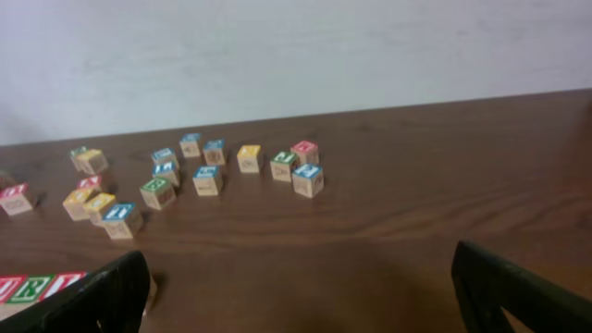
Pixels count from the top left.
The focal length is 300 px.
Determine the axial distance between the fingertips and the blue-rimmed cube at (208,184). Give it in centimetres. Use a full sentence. The along-axis distance from the fingertips to the blue-rimmed cube at (208,184) works out to 28.5 centimeters.
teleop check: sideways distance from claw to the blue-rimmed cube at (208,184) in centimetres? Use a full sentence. The horizontal offset in the image from the tool tip to the blue-rimmed cube at (208,184) is 11.6 centimeters left.
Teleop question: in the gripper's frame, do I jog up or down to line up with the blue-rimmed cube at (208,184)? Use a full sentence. In the gripper's own frame, the vertical direction toward the blue-rimmed cube at (208,184) is down.
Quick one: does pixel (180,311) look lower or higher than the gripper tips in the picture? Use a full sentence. In the picture, pixel (180,311) appears lower than the gripper tips.
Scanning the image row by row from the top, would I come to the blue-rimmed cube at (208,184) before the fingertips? Yes.
